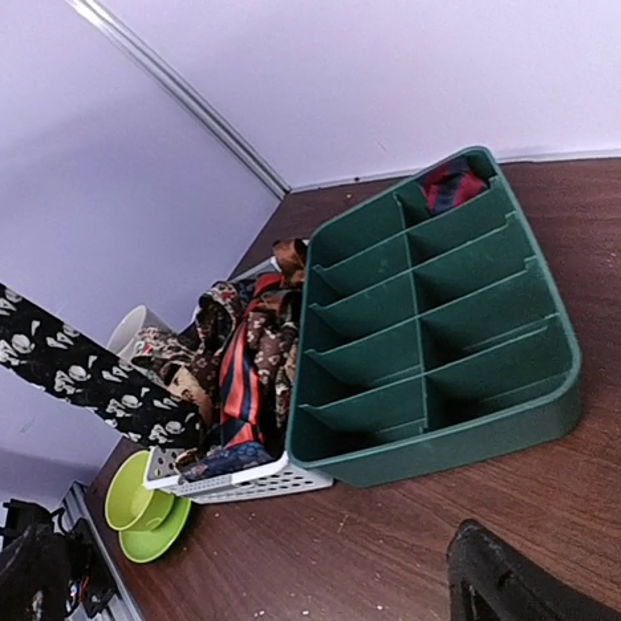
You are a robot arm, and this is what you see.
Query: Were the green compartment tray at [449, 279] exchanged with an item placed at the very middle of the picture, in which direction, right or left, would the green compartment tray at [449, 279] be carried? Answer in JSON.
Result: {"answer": "left"}
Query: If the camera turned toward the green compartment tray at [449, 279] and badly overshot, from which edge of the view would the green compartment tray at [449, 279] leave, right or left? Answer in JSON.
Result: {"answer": "left"}
